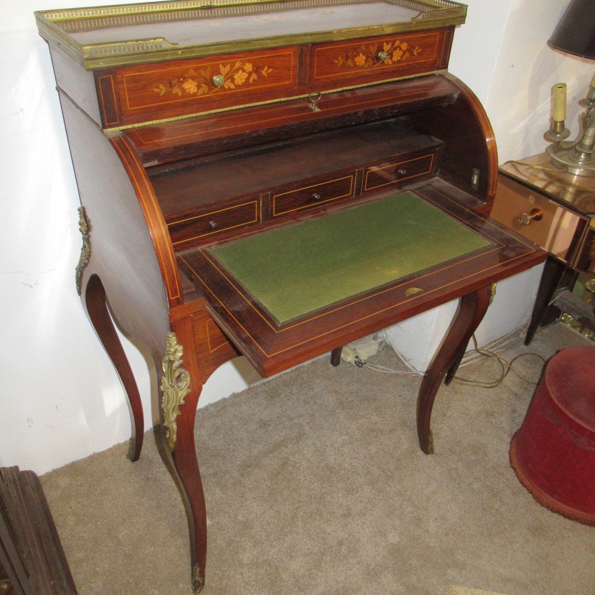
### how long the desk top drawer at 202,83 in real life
approx. 1.1 feet

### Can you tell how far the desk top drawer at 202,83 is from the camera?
approx. 4.7 feet

